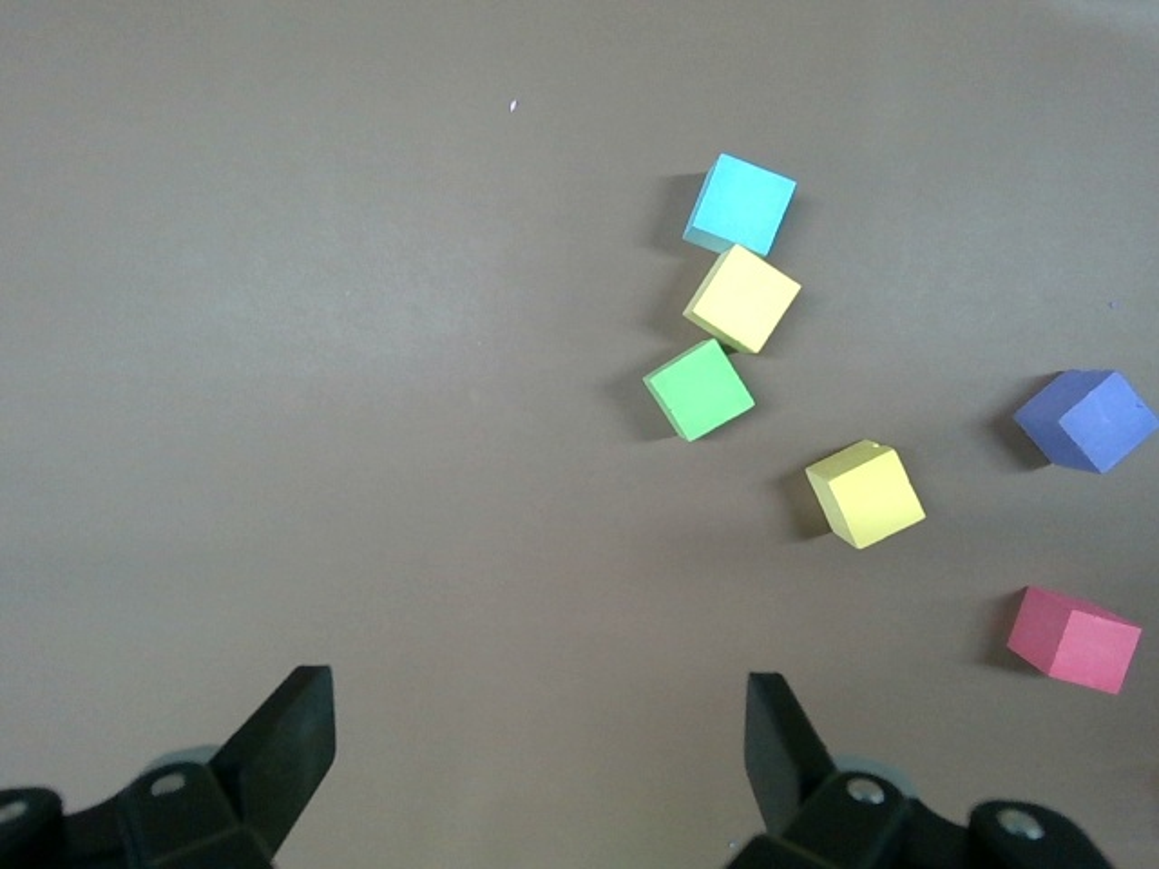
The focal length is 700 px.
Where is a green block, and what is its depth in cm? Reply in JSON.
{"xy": [698, 390], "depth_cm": 54.2}
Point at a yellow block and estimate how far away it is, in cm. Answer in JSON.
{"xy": [743, 299], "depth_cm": 53.2}
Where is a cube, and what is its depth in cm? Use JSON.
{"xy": [1080, 643], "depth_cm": 56.9}
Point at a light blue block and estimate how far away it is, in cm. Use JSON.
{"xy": [743, 203], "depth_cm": 52.5}
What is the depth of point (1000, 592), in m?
0.624
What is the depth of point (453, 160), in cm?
58.2
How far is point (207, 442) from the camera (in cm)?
61.0
